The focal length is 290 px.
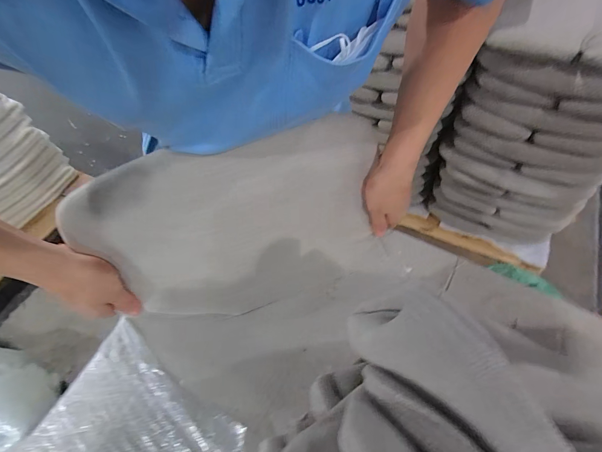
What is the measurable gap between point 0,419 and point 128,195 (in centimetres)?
88.9

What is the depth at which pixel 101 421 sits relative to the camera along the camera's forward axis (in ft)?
1.25

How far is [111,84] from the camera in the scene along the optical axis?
0.20 metres

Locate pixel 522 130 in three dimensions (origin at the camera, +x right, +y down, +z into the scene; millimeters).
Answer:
(613, -264, 812)

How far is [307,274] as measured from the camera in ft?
1.50

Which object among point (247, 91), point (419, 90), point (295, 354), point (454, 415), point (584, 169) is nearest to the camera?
point (454, 415)

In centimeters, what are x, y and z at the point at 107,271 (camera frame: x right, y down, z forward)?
(-25.1, 5.9, 38.0)

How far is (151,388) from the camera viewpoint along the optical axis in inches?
15.58

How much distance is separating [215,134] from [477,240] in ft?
3.92

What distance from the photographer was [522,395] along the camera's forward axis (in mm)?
140

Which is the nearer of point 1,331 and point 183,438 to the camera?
point 183,438

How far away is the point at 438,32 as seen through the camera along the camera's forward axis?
0.33 m

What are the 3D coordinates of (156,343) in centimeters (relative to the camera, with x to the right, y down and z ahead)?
(-21.0, 17.1, 42.5)

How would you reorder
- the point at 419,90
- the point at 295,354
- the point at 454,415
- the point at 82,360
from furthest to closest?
the point at 82,360 → the point at 295,354 → the point at 419,90 → the point at 454,415

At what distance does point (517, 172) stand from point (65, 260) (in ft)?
3.58

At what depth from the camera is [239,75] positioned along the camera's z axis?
0.23 meters

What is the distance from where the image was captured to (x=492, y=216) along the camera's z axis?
3.537ft

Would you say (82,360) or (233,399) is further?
(82,360)

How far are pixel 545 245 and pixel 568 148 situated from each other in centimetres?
51.0

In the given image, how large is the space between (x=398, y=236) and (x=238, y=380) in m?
0.32

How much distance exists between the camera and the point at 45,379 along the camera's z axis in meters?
0.95

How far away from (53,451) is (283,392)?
0.990 feet

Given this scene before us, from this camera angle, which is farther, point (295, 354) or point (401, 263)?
point (401, 263)
